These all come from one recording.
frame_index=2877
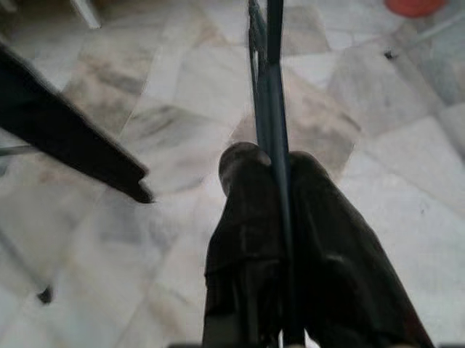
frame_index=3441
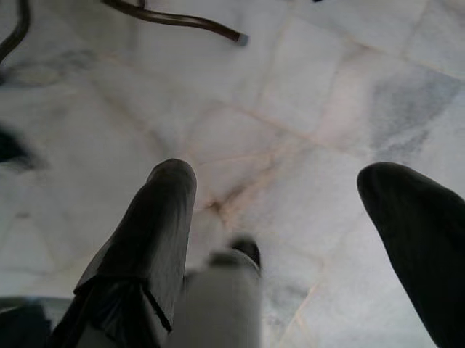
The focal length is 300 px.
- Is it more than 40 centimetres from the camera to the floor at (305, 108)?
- Yes.
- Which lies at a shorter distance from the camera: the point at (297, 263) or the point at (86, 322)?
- The nearer one is the point at (86, 322).
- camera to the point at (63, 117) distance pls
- Approximately 81 centimetres.
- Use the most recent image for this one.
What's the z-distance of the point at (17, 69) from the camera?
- Somewhere near 86 centimetres.
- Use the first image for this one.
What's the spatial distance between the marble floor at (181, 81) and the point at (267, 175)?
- It comes to 96 centimetres.
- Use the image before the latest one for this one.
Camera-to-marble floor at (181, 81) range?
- Somewhere near 97 centimetres.
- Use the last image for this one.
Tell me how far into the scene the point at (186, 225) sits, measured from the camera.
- Around 9 centimetres.
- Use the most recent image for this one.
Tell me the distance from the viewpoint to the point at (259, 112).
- Somewhere near 64 centimetres.
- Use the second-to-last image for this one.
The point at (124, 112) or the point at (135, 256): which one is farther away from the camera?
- I'd go with the point at (124, 112).
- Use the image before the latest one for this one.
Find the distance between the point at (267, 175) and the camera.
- 8 centimetres.
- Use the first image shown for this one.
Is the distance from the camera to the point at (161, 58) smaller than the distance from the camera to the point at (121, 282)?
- No.
